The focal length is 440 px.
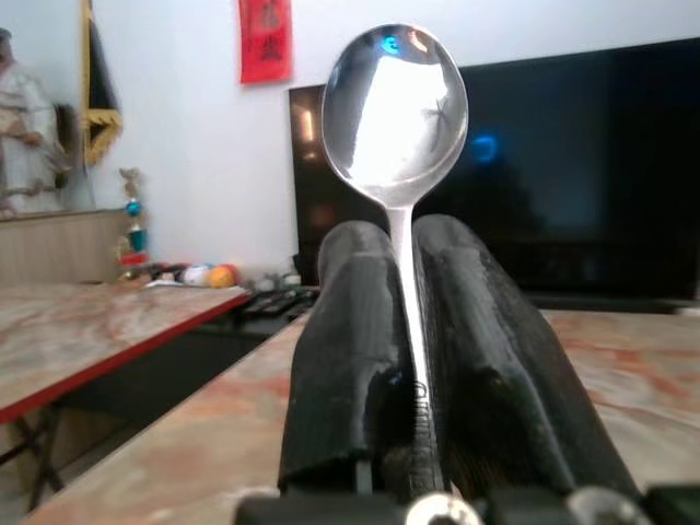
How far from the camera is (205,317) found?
0.862m

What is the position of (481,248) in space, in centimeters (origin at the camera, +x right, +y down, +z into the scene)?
(2.5, -0.2, 8.4)

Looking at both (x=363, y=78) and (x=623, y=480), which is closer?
(x=623, y=480)

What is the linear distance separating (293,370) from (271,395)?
0.473m

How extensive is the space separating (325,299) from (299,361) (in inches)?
0.44

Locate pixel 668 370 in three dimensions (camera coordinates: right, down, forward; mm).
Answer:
(381, 135, 522)

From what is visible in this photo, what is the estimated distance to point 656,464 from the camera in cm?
35.9

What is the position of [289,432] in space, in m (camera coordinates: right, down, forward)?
(-0.009, 0.027, 0.068)

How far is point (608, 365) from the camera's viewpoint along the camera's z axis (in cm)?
54.4

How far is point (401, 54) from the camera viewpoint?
11.6 cm

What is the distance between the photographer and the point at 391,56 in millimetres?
116

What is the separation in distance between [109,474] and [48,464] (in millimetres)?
757

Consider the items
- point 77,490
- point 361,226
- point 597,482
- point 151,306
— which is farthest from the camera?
point 151,306

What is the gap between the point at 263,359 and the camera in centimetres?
63.2

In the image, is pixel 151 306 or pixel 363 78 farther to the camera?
pixel 151 306

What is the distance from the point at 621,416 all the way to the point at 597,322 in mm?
354

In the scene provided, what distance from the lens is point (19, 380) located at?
57.9 centimetres

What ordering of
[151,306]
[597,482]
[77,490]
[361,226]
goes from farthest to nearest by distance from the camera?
1. [151,306]
2. [77,490]
3. [361,226]
4. [597,482]

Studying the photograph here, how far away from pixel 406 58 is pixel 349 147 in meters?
0.028

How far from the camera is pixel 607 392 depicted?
0.479 m

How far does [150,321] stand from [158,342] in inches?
3.64

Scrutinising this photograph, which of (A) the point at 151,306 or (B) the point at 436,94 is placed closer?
(B) the point at 436,94

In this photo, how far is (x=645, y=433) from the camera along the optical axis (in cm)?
40.1
